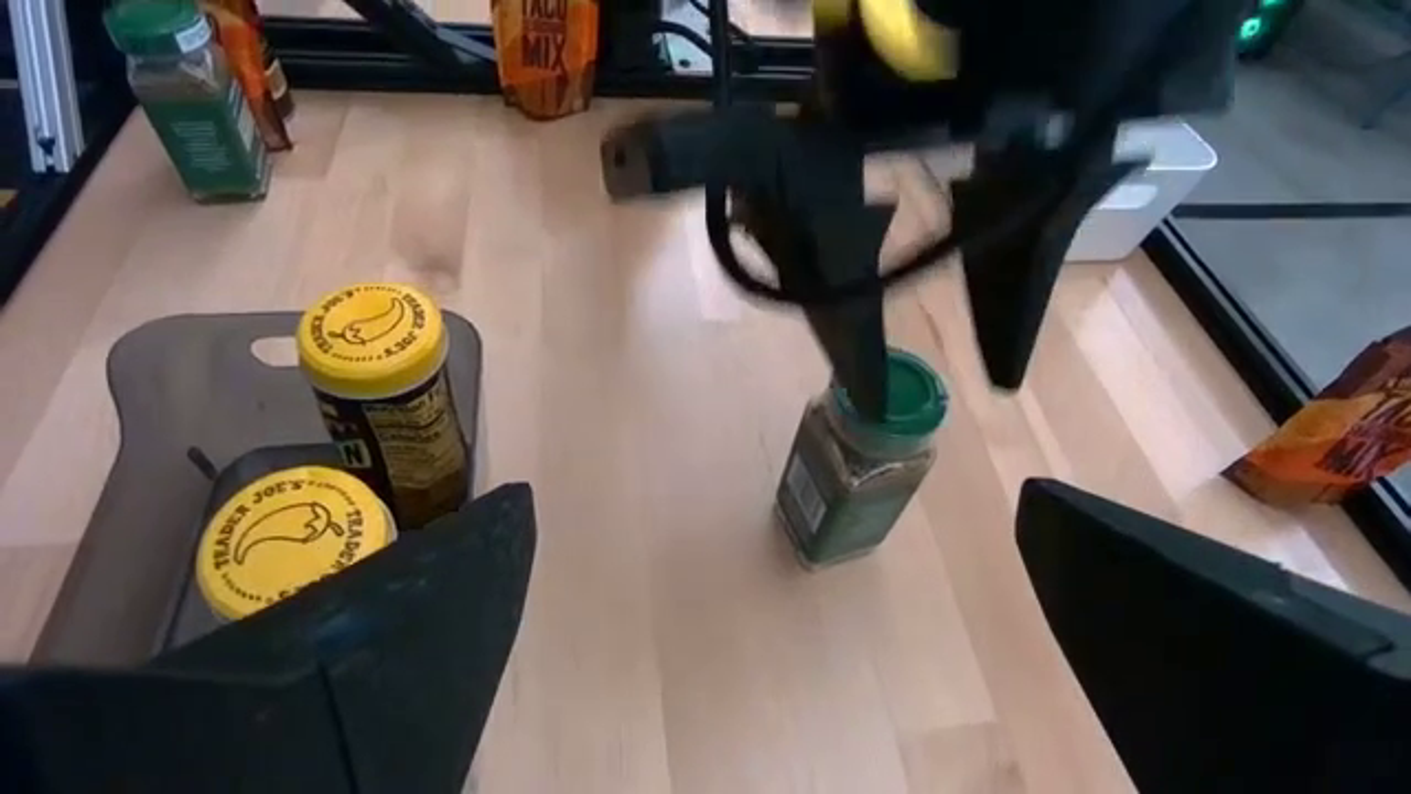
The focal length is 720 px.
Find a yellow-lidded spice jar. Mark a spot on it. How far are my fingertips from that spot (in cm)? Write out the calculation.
Where the fingertips would meet: pixel (772, 515), depth ≈ 10.9 cm
Yellow-lidded spice jar: pixel (375, 342), depth ≈ 24.1 cm
Forward = object depth - fingertip depth = 24.1 - 10.9 = 13.2 cm
Right of the fingertips ≈ -12.2 cm
Down from the fingertips ≈ -3.6 cm
Straight-line distance = √(forward² + right² + down²) = √(13.2² + (-12.2)² + (-3.6)²) = 18.3 cm
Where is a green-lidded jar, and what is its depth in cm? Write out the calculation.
Location: (860, 462)
Opposite edges: (797, 439), (920, 480)
Size in the image = √((920 - 797)² + (480 - 439)²) = 130 px
Real size ≈ 5.1 cm
Distance from the camera = focal length × real size / size in the image = 720 × 5.1 / 130 = 28.2 cm
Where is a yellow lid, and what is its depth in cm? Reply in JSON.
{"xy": [300, 526], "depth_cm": 19.8}
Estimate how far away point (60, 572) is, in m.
0.30
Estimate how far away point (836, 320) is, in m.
0.21
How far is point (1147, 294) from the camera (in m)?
0.49
